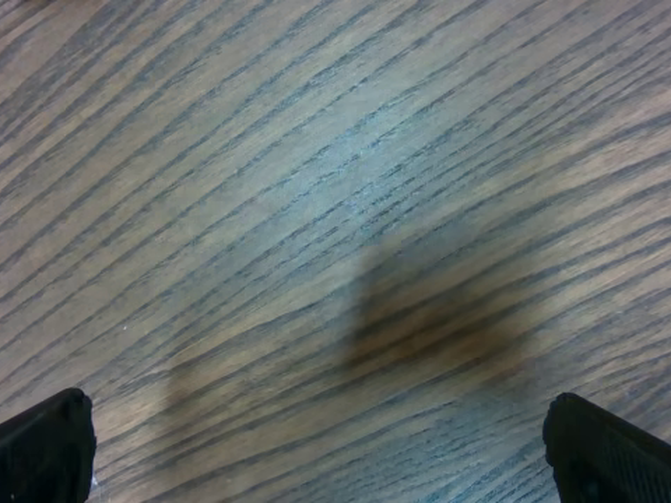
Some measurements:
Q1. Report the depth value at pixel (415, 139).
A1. Maybe 13.5 centimeters.

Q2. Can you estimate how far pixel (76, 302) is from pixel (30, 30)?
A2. Estimated: 9.3 centimeters.

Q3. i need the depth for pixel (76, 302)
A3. Estimated at 14.7 centimeters.

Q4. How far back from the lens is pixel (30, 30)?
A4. Roughly 14.9 centimeters.

